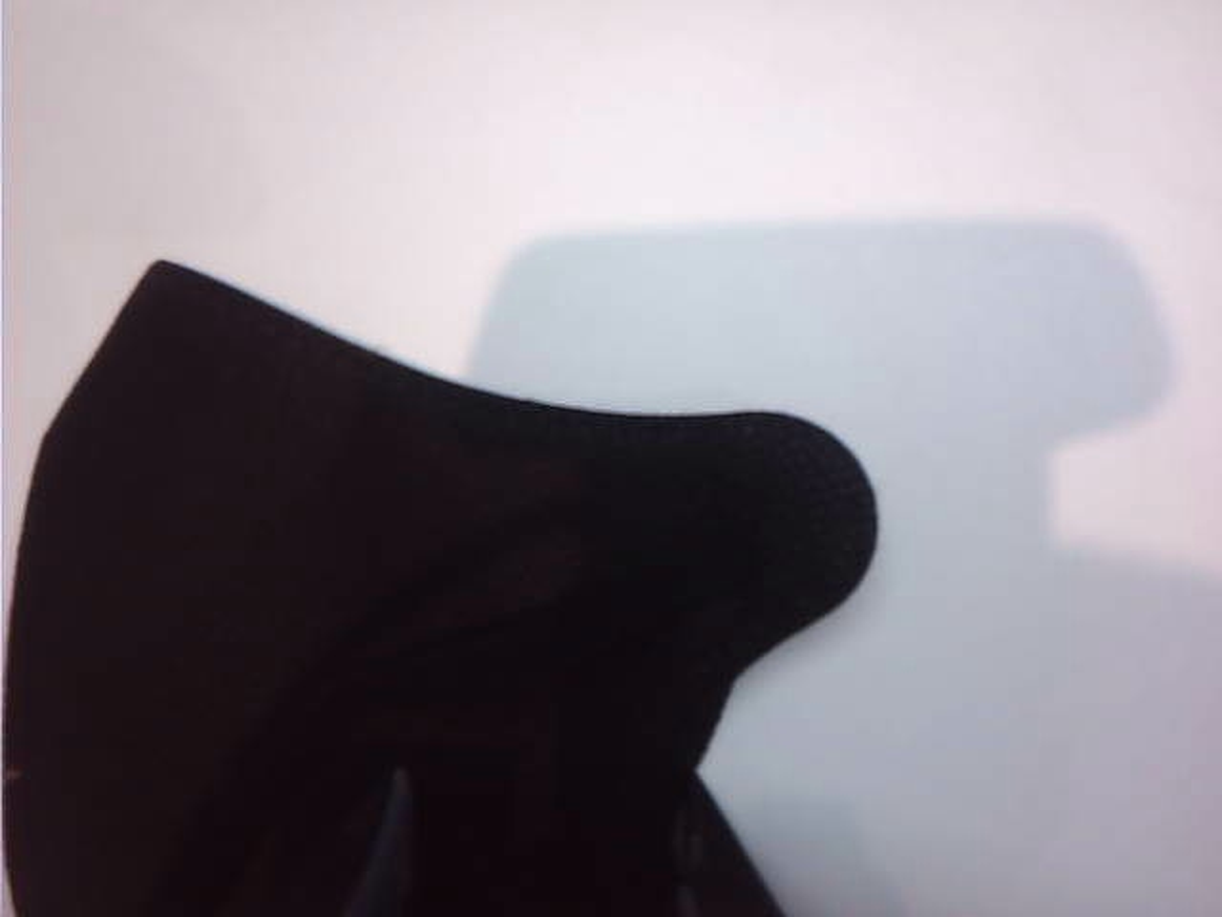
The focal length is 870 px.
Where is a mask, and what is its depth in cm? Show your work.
Location: (384, 572)
Edge pixels: (15, 570), (708, 741)
Apparent span = √((708 - 15)² + (741 - 570)²) = 714 px
Actual span ≈ 9.5 cm
Depth = focal length × actual span / apparent span = 870 × 9.5 / 714 = 11.6 cm
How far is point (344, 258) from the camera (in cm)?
11.6
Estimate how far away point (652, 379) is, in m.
0.109
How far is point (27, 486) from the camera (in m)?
0.120
